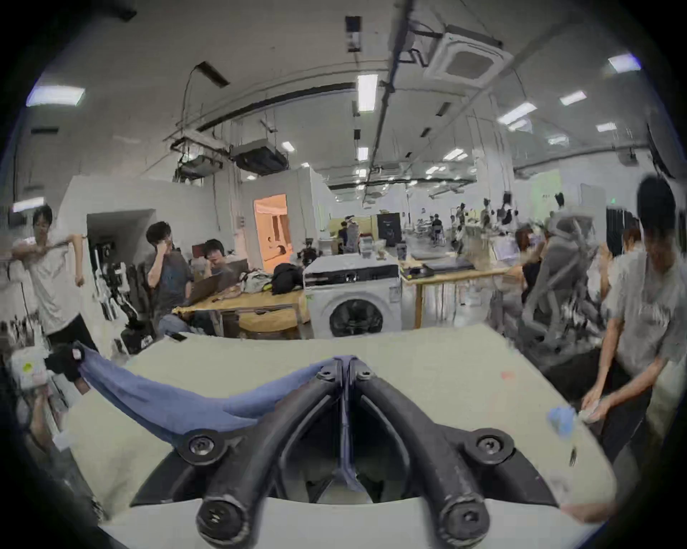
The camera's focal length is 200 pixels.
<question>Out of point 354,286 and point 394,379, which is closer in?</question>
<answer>point 394,379</answer>
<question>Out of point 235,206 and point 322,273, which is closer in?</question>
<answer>point 322,273</answer>
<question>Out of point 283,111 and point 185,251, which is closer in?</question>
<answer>point 185,251</answer>
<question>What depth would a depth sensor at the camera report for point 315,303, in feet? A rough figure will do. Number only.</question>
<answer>4</answer>
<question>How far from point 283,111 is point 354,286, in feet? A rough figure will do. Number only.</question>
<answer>22</answer>
